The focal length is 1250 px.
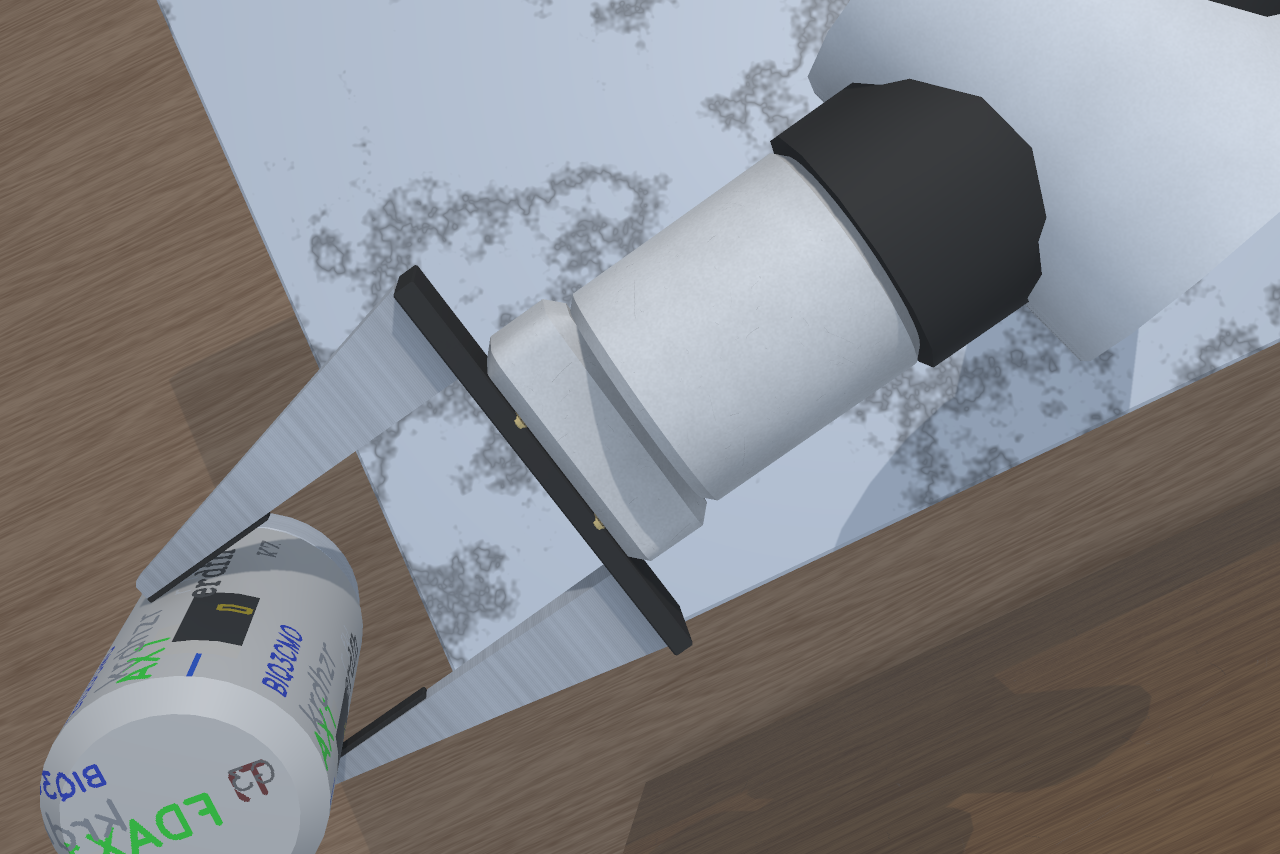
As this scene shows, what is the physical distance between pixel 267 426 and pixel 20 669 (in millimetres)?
365

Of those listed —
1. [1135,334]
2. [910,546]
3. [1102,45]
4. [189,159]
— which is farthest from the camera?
[189,159]

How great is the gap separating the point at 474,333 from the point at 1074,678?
47.5 centimetres

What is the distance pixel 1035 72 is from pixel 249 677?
0.728 ft

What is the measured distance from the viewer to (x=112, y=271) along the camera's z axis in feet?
4.448

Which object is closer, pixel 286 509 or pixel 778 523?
pixel 778 523

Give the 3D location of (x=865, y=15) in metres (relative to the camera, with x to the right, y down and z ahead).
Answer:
(0.052, -0.096, 0.291)

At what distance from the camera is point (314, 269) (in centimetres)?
71.4

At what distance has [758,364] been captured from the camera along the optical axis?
0.291m

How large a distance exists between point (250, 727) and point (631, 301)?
13.0 centimetres

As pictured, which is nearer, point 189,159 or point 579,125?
point 579,125

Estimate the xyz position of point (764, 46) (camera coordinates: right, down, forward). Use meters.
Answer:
(0.071, -0.215, 0.708)

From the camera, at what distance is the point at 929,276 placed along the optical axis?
28.8cm

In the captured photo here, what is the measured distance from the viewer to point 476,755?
128.2 cm

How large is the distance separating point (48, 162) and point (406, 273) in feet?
4.059

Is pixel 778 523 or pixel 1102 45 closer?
pixel 1102 45

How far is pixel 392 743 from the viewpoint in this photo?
0.342 metres

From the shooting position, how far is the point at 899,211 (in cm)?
28.4

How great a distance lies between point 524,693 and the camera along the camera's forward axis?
342mm

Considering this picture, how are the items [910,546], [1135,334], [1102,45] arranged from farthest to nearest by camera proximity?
[910,546], [1135,334], [1102,45]

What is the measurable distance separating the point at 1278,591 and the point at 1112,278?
2.121 ft

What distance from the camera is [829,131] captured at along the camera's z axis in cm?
29.5

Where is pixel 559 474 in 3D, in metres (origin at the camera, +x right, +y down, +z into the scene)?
(-0.020, 0.012, 0.315)
